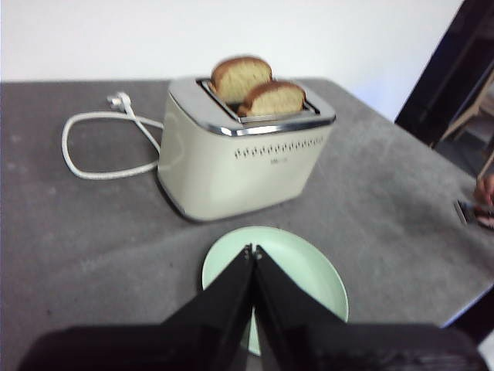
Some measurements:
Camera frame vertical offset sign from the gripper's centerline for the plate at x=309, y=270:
down
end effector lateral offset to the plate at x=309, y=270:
right by 8.2 cm
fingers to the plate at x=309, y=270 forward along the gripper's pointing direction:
32.2 cm
